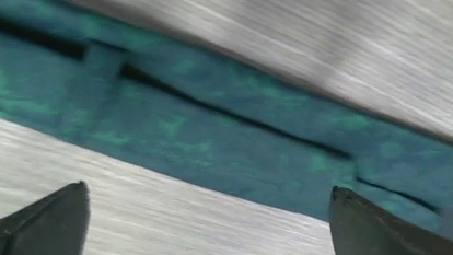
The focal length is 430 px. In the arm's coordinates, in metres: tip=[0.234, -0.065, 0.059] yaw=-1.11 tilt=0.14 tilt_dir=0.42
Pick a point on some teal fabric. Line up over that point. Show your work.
Teal fabric: at (142, 97)
Going straight down, the gripper lands at: (207, 115)
Gap right in the picture ~ -0.027 m
Gap up in the picture ~ 0.009 m
Picture right, in the arm's axes = (cos(yaw), sin(yaw)) = (cos(-1.11), sin(-1.11)) = (0.445, -0.896)
Picture up, in the arm's axes = (-sin(yaw), cos(yaw)) = (0.896, 0.445)
Move = gap right * picture right + gap up * picture up = -0.027 * (0.445, -0.896) + 0.009 * (0.896, 0.445) = (-0.004, 0.028) m
Target = tip + move = (0.234, -0.065) + (-0.004, 0.028) = (0.230, -0.037) m
Distance to move = sqrt((-0.004)**2 + 0.028**2) = 0.028 m
Lined up already (within 0.02 m)? 0.028 >= 0.02, so no
